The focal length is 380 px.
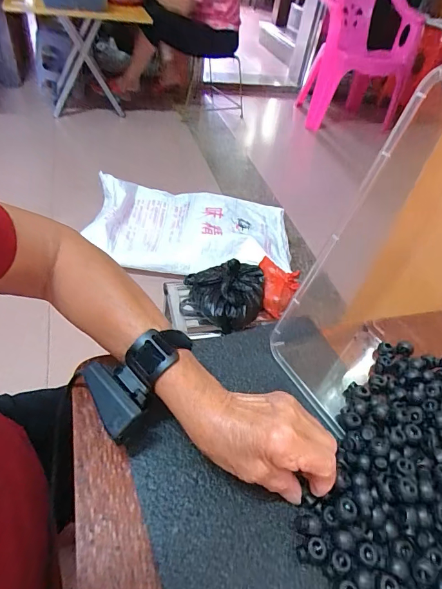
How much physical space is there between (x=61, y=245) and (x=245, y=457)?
225 mm

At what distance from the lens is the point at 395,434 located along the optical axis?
0.342 meters

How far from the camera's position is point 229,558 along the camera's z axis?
28.3 cm

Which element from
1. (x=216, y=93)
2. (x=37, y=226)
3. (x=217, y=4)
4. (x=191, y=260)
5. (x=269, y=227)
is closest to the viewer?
(x=37, y=226)

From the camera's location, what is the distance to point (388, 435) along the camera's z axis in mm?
342

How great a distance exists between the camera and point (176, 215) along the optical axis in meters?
1.410

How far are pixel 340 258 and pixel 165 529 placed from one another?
3.214 feet

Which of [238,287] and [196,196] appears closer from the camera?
[238,287]

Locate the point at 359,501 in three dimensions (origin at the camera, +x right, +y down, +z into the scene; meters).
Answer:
(0.108, 0.162, 0.300)

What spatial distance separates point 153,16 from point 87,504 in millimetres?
1887

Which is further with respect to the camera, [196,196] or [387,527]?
[196,196]

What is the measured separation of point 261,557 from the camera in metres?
0.286

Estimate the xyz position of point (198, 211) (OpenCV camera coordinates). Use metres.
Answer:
(-0.081, -0.293, 1.355)

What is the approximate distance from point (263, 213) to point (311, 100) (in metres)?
1.418

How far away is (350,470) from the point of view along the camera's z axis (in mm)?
325

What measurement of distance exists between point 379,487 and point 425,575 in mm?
61

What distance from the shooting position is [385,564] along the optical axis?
11.33 inches

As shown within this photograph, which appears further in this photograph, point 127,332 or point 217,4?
point 217,4

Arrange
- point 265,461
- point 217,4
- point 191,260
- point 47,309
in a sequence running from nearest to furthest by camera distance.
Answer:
point 265,461 → point 47,309 → point 191,260 → point 217,4

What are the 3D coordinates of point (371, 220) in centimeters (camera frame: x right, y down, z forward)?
(39.0, -19.3, 99.2)

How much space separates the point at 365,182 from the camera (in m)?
0.320

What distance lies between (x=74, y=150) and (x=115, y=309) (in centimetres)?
161.9

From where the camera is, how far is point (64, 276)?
32.5 centimetres
